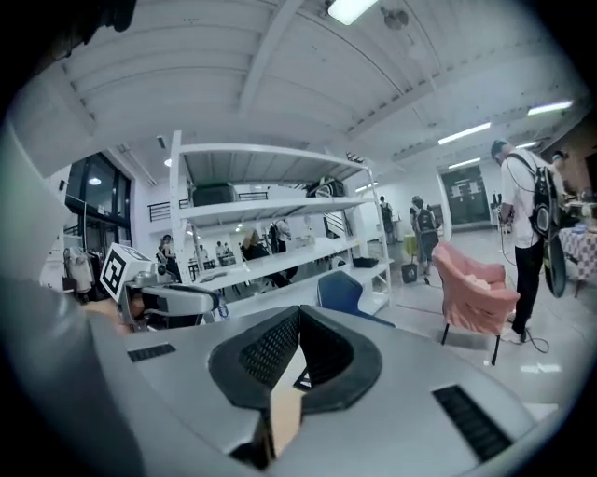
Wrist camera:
Report the depth value at the point at (325, 111). (Unit: m) Roughly is fine. -> 1.7 m, roughly.
Distance of the point at (402, 322) relative to the point at (338, 129), in m? Roughly is fine. -> My estimate is 3.1 m.
If you measured straight from the point at (308, 211) to the point at (325, 111) with a ruler, what would you get, in m? Roughly is fine. -> That's roughly 1.6 m.
